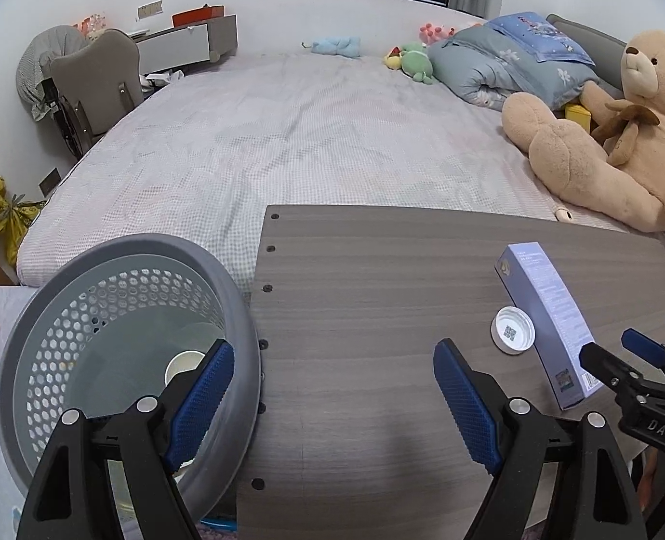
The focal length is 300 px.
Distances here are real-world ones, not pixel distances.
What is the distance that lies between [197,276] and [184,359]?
174mm

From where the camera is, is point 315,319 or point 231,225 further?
point 231,225

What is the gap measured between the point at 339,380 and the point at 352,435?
3.8cm

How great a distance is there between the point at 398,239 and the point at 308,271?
91 mm

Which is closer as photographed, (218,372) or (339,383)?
(218,372)

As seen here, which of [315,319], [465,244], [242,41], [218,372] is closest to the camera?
[218,372]

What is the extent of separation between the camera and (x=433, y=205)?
46.2 centimetres

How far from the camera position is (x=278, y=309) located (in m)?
0.218

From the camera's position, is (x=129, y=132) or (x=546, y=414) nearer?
(x=546, y=414)

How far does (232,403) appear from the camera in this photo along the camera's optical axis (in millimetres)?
139

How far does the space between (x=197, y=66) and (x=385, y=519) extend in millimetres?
1608

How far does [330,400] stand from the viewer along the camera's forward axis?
17.7cm

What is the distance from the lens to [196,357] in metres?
0.337

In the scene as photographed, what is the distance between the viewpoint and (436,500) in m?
0.133

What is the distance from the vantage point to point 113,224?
1.340 feet

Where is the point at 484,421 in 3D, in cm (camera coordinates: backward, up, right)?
(-6.8, -4.3, 4.3)

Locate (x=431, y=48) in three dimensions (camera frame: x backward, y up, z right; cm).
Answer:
(-108.4, 107.9, 47.7)

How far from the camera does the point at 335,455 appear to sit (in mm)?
154

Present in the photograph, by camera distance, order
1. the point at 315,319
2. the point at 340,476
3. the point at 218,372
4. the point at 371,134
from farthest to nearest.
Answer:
the point at 371,134 > the point at 315,319 > the point at 340,476 > the point at 218,372

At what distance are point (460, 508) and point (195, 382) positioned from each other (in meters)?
0.175

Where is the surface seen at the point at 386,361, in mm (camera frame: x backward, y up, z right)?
(-195, -63, 37)

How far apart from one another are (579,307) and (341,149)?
500mm

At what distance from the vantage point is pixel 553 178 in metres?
0.502
